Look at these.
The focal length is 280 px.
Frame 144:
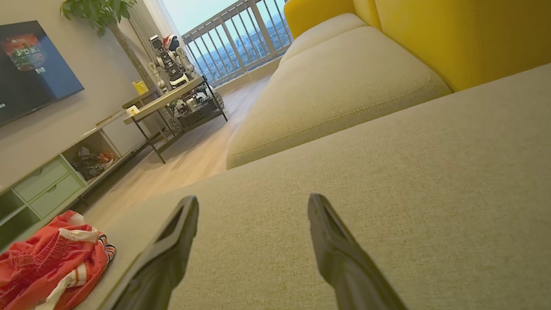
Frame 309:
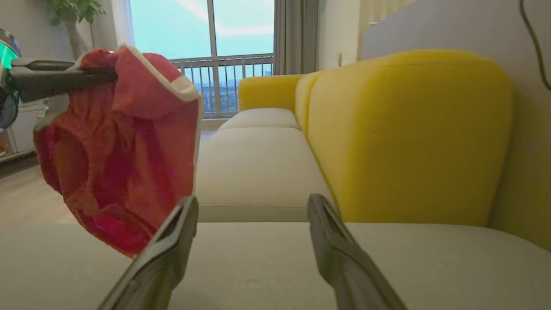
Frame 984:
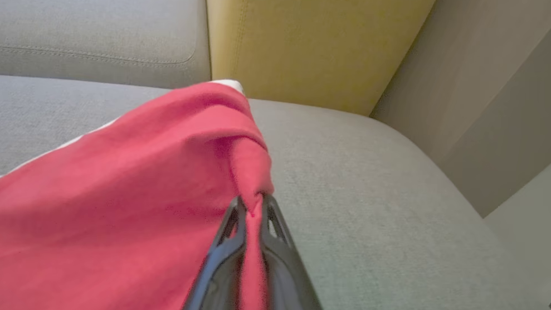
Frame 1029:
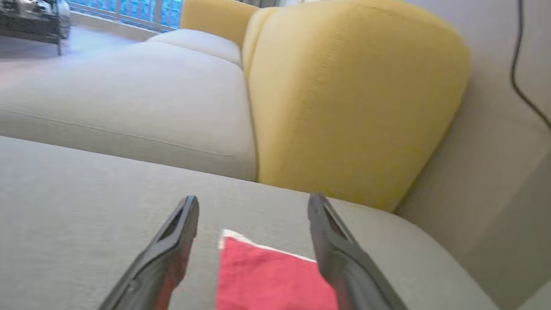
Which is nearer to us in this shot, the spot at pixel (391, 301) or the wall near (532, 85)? spot at pixel (391, 301)
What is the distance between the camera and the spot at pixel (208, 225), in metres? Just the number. 0.29
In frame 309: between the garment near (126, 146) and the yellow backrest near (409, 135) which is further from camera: yellow backrest
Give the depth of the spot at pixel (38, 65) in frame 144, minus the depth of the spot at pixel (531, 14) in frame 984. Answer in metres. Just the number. 2.02
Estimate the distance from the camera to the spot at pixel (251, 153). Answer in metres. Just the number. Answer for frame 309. 1.08
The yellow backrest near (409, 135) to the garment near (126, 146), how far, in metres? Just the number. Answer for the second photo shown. 0.54
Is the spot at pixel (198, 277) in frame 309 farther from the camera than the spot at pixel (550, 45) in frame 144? No
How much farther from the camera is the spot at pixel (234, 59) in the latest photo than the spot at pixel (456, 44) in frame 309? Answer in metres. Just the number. 0.93
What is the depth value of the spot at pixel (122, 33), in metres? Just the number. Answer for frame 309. 3.83
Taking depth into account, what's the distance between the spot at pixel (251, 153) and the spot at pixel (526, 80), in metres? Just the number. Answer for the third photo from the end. 0.78
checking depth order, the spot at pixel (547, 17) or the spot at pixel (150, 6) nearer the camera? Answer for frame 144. spot at pixel (547, 17)
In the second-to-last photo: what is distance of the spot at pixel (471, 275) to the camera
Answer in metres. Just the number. 0.23
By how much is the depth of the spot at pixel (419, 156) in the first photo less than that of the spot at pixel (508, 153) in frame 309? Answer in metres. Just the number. 0.29
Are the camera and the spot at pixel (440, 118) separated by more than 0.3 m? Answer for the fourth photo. Yes
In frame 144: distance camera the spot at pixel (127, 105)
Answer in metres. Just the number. 3.06
